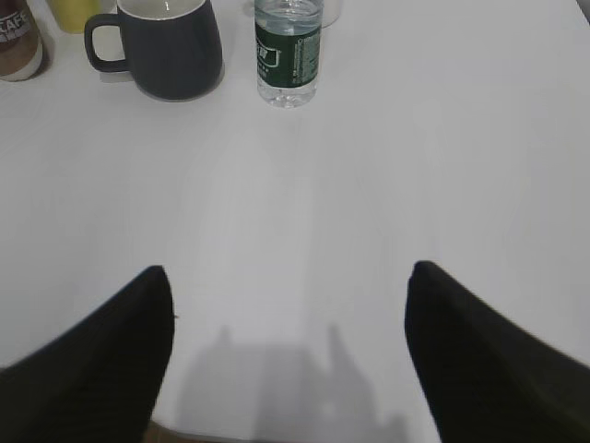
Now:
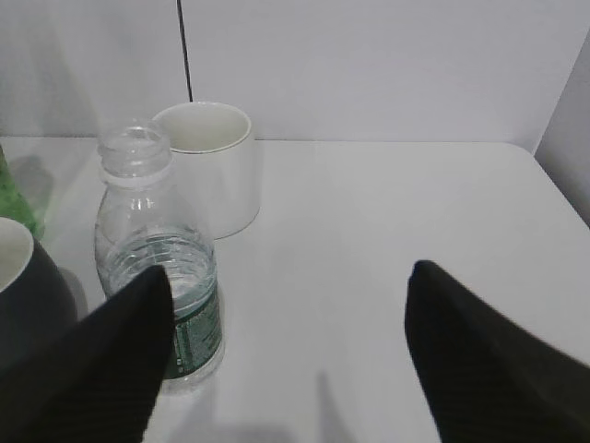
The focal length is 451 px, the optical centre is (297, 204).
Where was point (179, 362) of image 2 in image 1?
[294, 73]
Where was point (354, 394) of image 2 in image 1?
[401, 117]
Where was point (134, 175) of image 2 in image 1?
out of view
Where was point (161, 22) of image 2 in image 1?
out of view
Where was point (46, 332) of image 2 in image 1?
[210, 54]
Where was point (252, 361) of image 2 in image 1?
[334, 97]
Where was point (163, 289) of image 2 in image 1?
on the gripper
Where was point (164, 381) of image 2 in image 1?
[282, 90]
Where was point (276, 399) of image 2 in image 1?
[349, 115]
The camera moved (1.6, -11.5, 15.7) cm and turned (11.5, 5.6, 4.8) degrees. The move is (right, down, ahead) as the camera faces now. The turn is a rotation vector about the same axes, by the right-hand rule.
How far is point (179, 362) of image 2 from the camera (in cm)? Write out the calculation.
Match in image 1: (294, 73)
Lens distortion: small
With the camera's turn undone = (294, 73) rotated by (-11.5, -5.6, -4.8) degrees = (244, 169)
Disparity in y = 169 − 362 = -193 px
Pixels from centre = 169 − 204 = -35 px
Depth = (focal length × move down − pixels from centre × move ahead) ÷ disparity = (451 × (-11.5) − (-35) × 15.7) ÷ (-193) = (-5186.5 − (-549.5)) ÷ (-193) = -4637 ÷ (-193) = 24.0 cm
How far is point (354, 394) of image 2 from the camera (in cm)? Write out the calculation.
Match in image 1: (401, 117)
Lens distortion: small
With the camera's turn undone = (401, 117) rotated by (-11.5, -5.6, -4.8) degrees = (350, 203)
Disparity in y = 203 − 394 = -191 px
Pixels from centre = 203 − 204 = -1 px
Depth = (focal length × move down − pixels from centre × move ahead) ÷ disparity = (451 × (-11.5) − (-1) × 15.7) ÷ (-191) = (-5186.5 − (-15.7)) ÷ (-191) = -5170.8 ÷ (-191) = 27.1 cm
